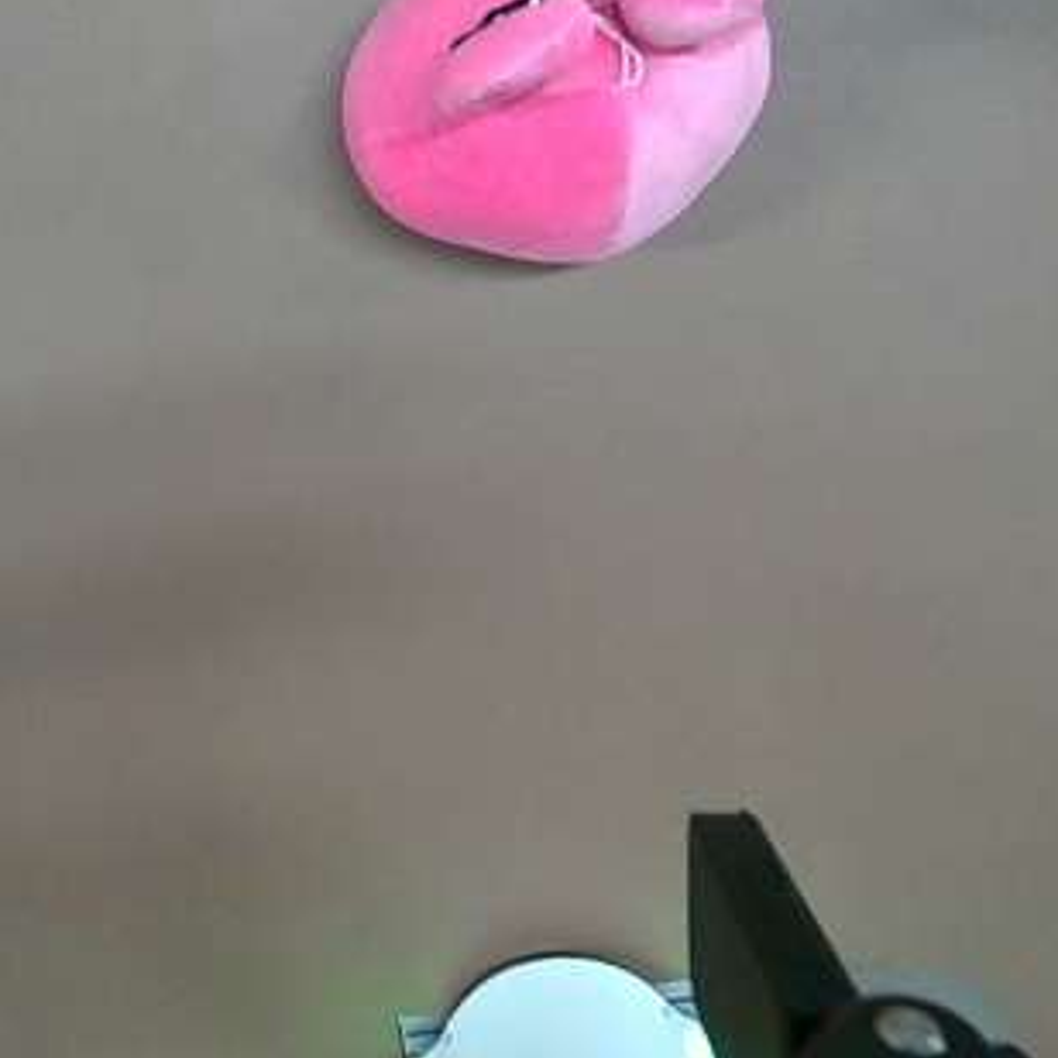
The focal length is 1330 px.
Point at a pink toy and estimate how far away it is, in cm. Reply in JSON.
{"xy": [558, 87], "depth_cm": 51.1}
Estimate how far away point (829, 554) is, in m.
0.703
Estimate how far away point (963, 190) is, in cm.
66.5
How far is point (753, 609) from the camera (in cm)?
71.0
